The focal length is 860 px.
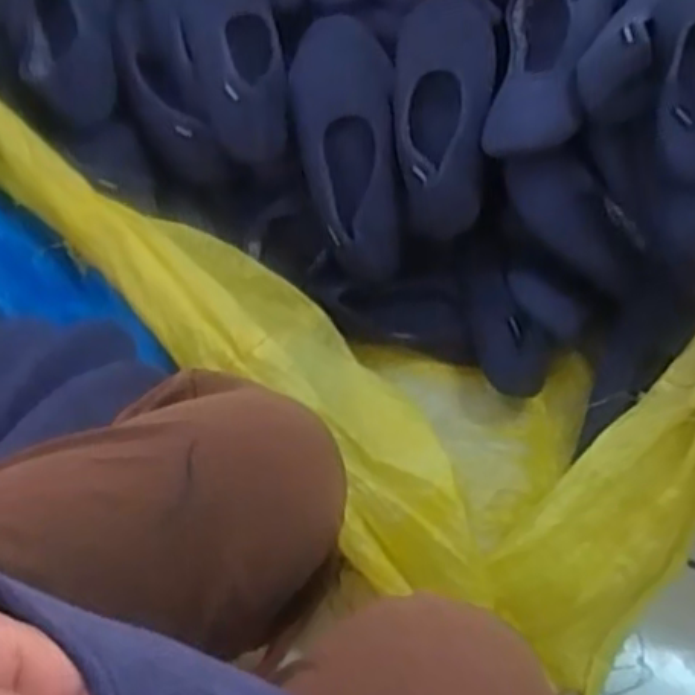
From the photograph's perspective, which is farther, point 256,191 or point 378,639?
point 256,191

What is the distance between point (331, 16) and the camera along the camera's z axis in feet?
3.089

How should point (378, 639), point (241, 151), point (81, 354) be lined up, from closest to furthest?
point (378, 639) → point (81, 354) → point (241, 151)

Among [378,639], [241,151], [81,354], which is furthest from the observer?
[241,151]

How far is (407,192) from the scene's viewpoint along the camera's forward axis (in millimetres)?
871

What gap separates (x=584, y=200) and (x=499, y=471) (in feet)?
0.966

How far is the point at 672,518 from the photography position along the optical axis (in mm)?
747

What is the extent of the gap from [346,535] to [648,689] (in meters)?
0.313

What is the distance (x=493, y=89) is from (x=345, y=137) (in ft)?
0.532

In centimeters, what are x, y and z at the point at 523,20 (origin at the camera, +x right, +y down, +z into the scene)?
(19.2, -35.7, 91.6)

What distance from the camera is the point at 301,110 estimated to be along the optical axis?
2.977 ft

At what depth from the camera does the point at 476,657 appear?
1.070 feet

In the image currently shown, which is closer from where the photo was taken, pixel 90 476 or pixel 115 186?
pixel 90 476

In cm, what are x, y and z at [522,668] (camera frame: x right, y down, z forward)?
(6.7, 12.3, 33.8)

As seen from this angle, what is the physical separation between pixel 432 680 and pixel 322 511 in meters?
0.097

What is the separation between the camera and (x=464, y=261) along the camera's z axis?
3.000 feet

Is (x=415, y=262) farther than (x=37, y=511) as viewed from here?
Yes

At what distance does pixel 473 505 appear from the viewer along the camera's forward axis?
0.854 m

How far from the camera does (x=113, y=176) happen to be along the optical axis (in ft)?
2.964

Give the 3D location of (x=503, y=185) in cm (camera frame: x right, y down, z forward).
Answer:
(15.8, -16.5, 86.2)

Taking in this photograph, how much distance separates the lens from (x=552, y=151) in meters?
0.843

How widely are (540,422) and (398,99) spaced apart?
0.374m

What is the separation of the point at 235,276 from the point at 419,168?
0.220 m
